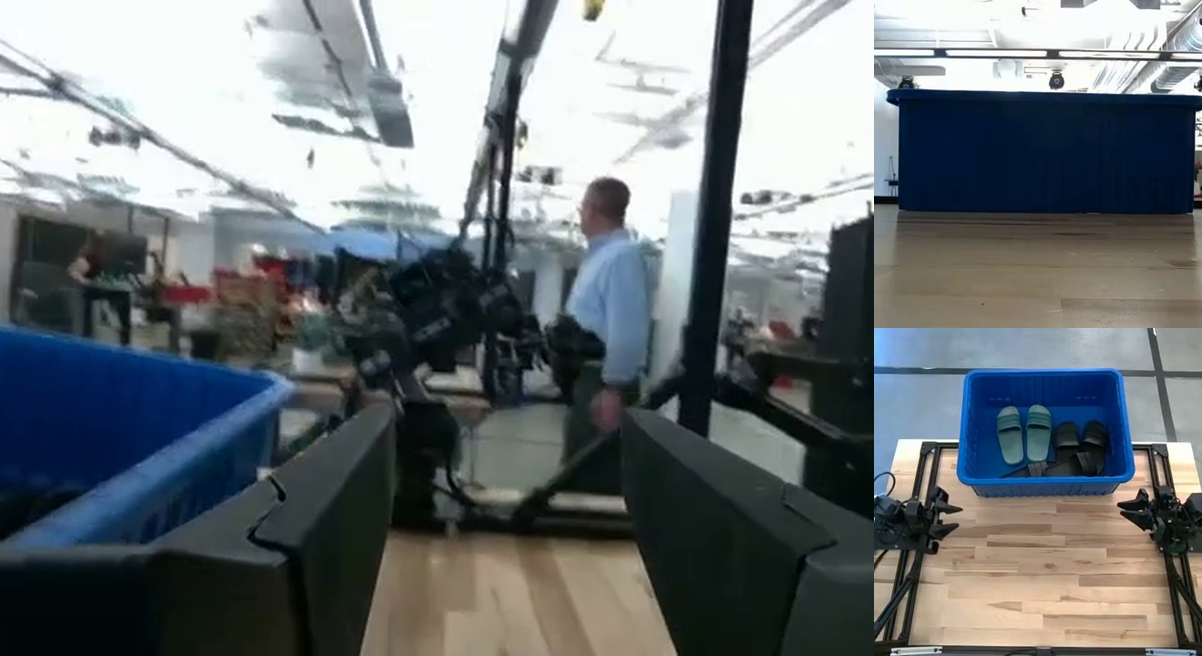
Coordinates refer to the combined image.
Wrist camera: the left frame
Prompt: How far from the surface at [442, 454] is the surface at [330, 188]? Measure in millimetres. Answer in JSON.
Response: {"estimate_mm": 5740}

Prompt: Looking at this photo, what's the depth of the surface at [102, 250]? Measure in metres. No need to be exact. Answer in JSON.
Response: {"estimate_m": 5.28}

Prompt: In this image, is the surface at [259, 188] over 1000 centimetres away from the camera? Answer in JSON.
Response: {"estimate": false}

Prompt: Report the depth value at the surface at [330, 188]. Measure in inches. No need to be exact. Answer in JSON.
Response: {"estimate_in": 243}

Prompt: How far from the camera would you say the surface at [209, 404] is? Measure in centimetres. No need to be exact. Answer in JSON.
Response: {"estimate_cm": 60}

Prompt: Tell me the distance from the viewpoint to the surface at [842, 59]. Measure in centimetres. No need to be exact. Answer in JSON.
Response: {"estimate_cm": 421}

